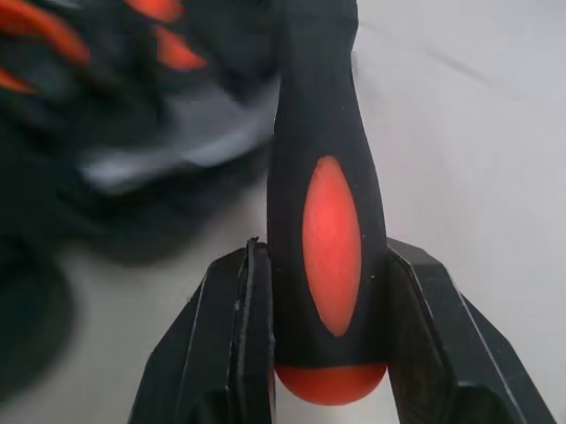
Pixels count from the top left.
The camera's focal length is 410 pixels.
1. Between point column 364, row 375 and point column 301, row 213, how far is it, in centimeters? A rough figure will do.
3 centimeters or so.
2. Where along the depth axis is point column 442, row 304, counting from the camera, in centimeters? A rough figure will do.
I'd estimate 6 centimeters.
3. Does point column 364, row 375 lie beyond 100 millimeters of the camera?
no
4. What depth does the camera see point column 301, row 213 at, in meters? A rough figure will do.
Close to 0.08 meters.
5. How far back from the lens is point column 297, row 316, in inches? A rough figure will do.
Point column 297, row 316 sits about 3 inches away.
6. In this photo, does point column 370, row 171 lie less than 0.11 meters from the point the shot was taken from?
yes
